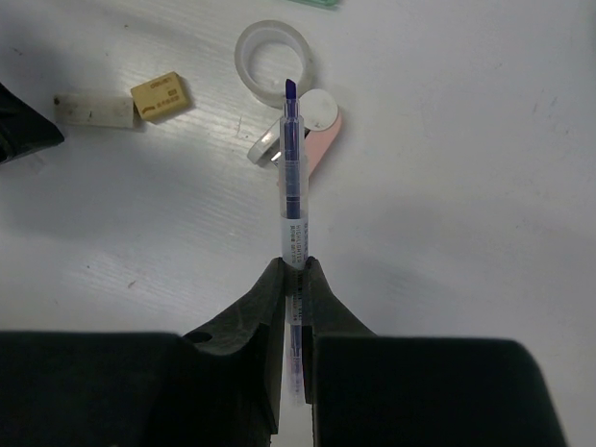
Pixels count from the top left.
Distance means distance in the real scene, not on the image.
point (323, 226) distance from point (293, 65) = 112 millimetres
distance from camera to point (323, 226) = 268 millimetres
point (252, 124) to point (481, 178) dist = 165 millimetres
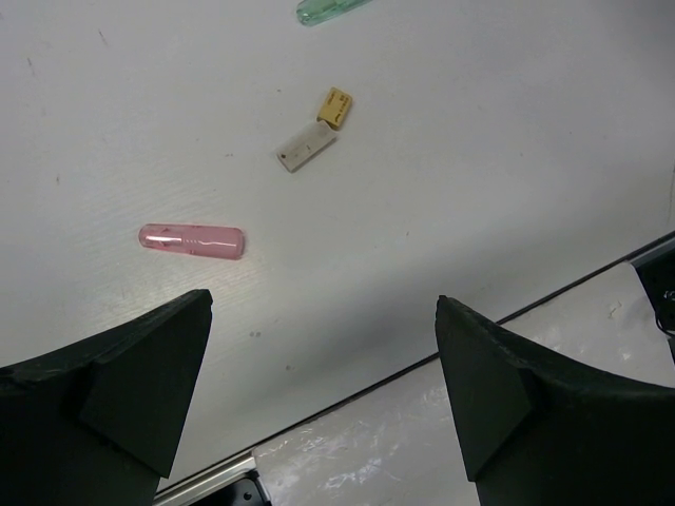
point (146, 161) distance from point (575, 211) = 412 millimetres
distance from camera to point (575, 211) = 415 millimetres
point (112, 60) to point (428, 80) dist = 292 millimetres
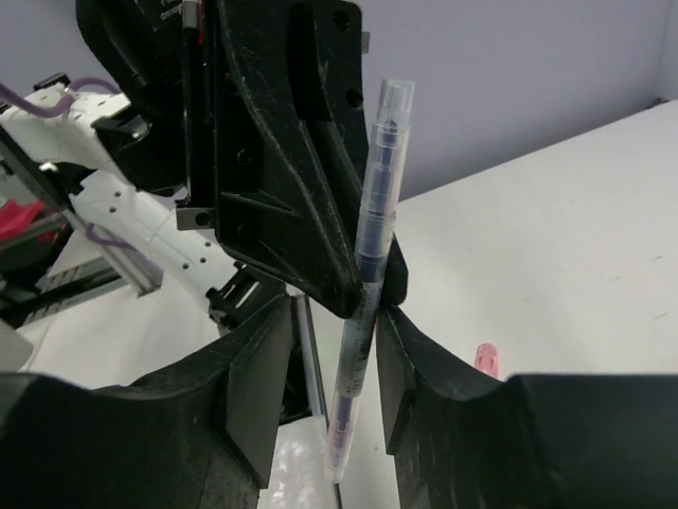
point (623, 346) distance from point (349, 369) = 405 millimetres
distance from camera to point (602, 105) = 758 millimetres
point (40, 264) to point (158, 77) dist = 1460 millimetres
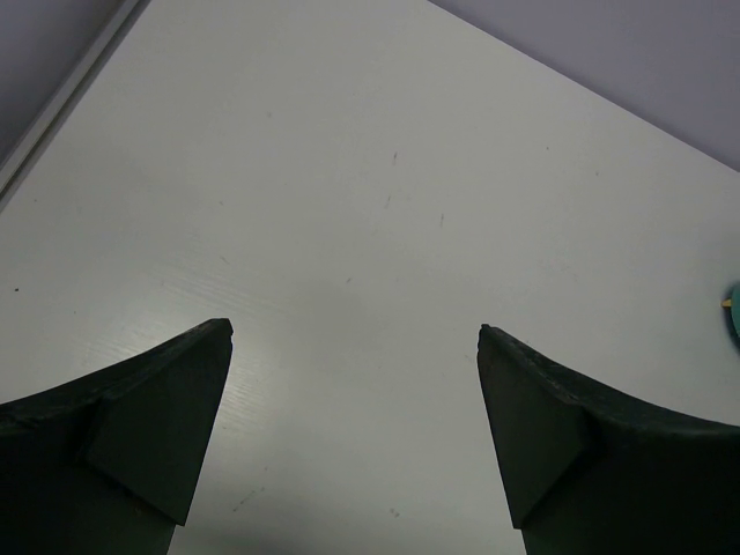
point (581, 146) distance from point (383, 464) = 489 millimetres
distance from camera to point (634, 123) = 667 millimetres
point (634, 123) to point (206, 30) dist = 597 millimetres
